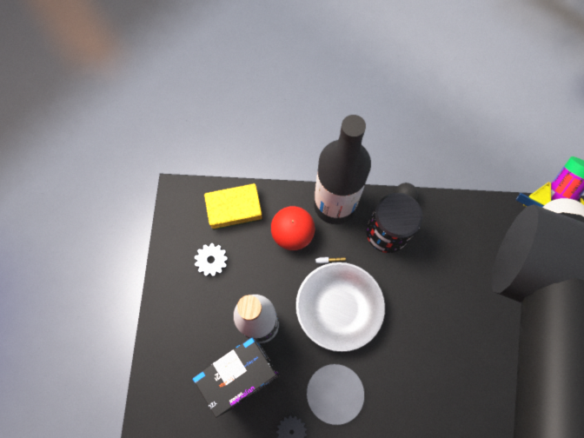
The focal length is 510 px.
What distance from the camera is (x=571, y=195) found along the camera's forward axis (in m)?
0.757

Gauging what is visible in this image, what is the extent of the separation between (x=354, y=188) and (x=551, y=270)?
30.0 cm

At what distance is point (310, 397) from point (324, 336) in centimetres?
9.8

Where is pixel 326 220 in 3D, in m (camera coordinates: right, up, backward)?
(0.060, -0.002, -0.895)

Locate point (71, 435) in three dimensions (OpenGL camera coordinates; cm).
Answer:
(-61.1, -60.1, -139.4)

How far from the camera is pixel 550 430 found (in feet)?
1.430

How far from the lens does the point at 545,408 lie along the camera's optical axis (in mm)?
448

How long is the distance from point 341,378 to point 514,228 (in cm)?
38.8

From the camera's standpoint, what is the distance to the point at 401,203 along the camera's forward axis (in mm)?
800

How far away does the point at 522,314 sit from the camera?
1.731ft

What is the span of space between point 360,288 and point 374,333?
80 mm

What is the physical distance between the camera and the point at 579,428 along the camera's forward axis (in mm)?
430

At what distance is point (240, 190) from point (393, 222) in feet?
0.893

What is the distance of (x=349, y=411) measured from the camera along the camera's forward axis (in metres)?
0.809

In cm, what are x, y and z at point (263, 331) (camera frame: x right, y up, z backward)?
(-3.9, -15.7, -70.6)

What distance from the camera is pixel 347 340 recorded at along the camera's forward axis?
83.3 cm

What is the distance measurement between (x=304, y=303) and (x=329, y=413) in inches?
6.93

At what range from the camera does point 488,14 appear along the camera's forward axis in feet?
5.883
